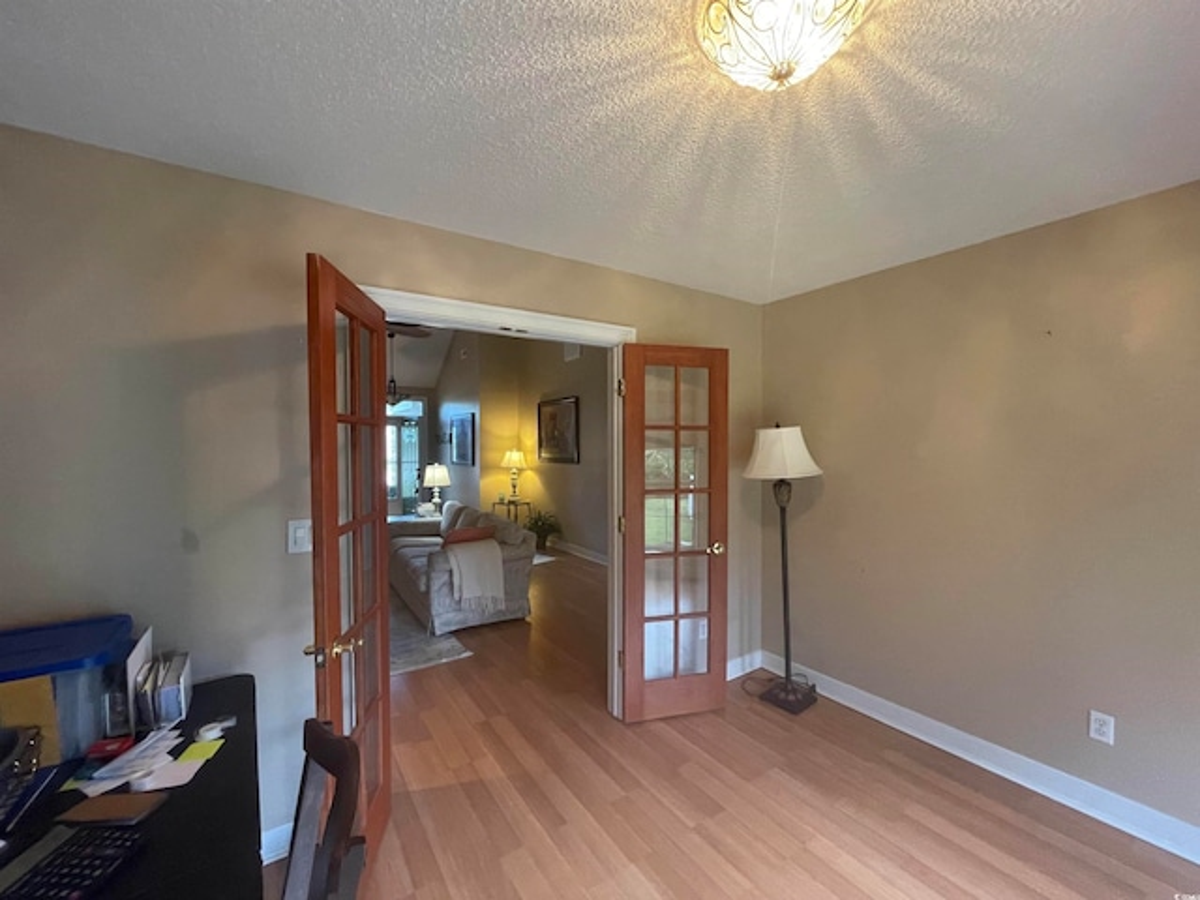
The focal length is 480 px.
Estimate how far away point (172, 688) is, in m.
1.338
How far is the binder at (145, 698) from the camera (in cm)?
129.8
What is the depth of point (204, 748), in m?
1.196
